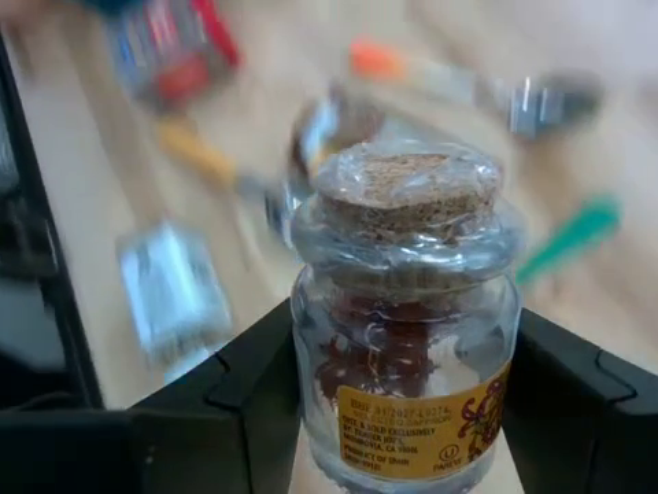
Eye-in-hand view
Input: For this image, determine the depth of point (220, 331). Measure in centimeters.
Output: 27 cm
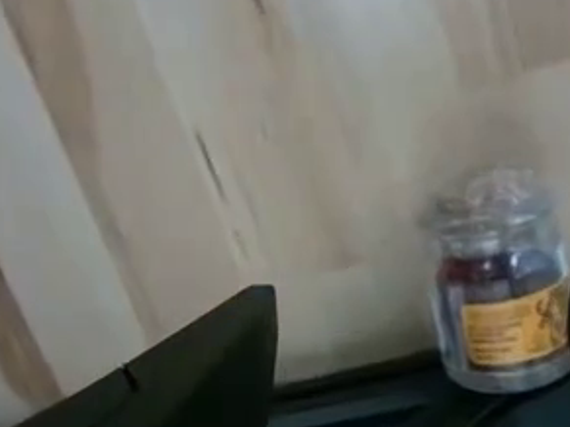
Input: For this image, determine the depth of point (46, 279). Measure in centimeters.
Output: 25 cm
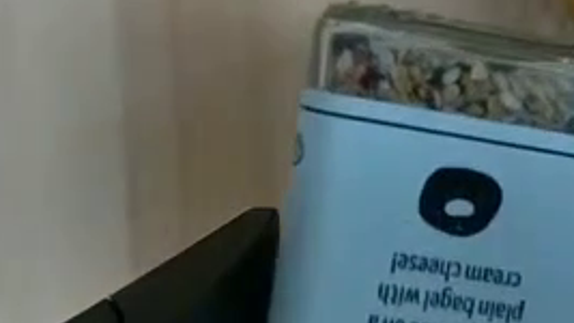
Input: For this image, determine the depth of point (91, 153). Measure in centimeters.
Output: 13 cm
